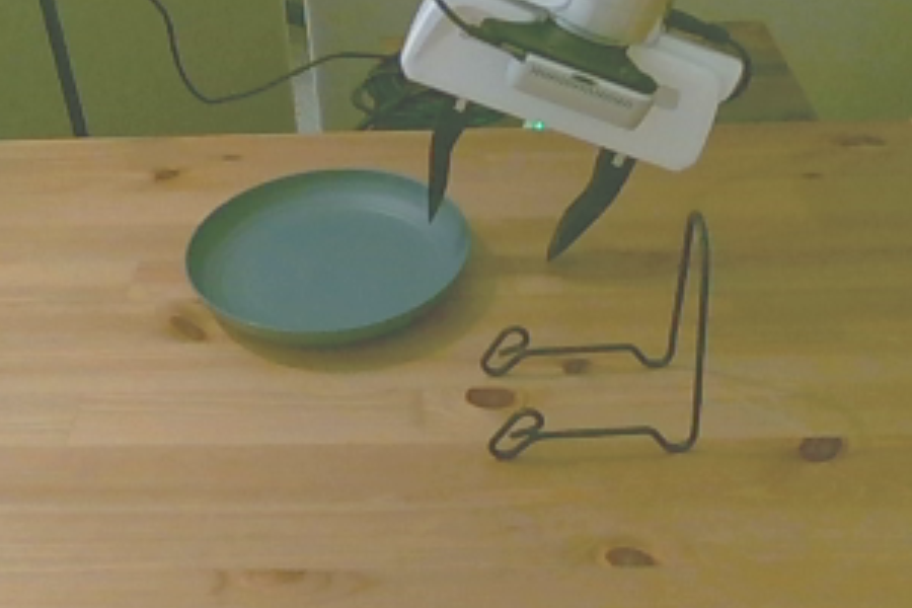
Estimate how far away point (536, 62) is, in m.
0.720
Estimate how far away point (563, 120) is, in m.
0.738
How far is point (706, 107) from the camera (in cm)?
72.5
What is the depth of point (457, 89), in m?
0.734
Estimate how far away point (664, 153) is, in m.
0.744
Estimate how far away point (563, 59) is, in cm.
71.9
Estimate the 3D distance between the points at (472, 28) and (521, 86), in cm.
4.8
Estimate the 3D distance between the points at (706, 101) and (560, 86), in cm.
9.0
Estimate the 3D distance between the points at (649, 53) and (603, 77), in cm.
3.2
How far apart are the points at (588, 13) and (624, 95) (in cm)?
7.3
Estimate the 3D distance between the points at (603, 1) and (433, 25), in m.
0.105
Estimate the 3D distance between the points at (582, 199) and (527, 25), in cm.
13.2
